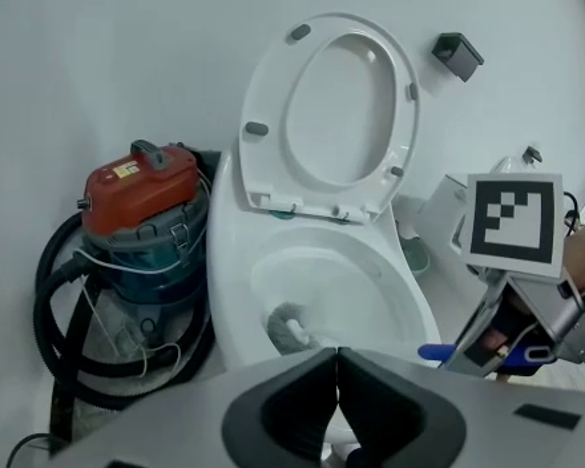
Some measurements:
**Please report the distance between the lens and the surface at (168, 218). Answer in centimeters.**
Roughly 42.0 centimeters from the viewpoint.

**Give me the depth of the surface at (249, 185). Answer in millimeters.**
Its depth is about 373 millimeters.

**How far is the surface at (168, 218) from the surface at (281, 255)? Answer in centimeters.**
Roughly 26.1 centimeters in a straight line.

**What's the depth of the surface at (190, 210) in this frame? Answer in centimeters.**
About 46.5 centimeters.

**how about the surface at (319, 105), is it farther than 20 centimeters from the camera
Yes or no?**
Yes.

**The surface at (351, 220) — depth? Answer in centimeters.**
46.0 centimeters or so.

